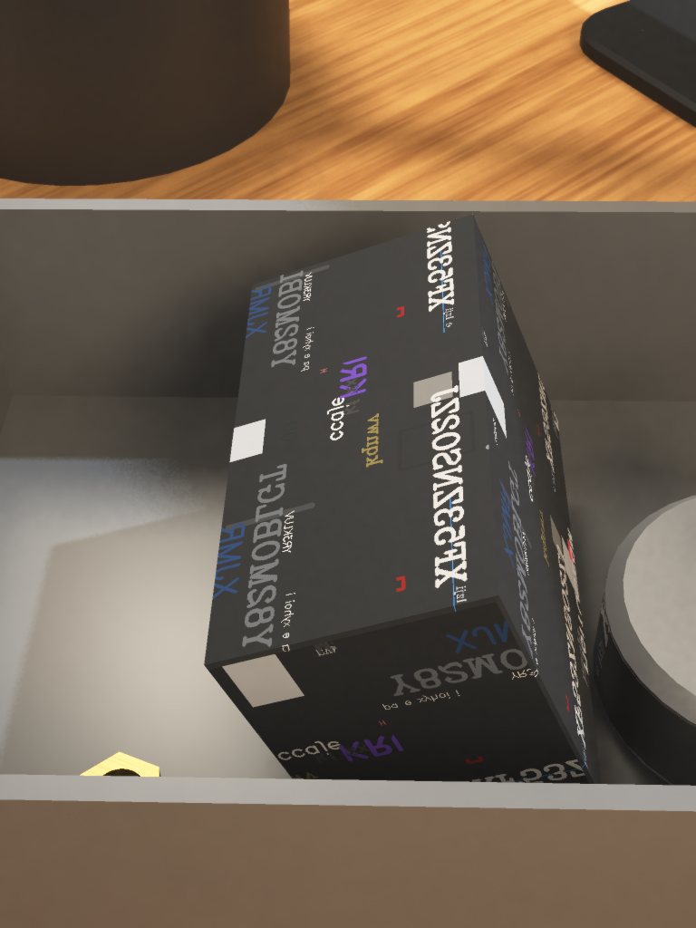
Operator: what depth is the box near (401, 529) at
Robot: About 11.1 inches.
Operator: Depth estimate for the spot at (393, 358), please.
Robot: About 12.7 inches.
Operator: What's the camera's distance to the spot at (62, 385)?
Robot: About 17.4 inches.
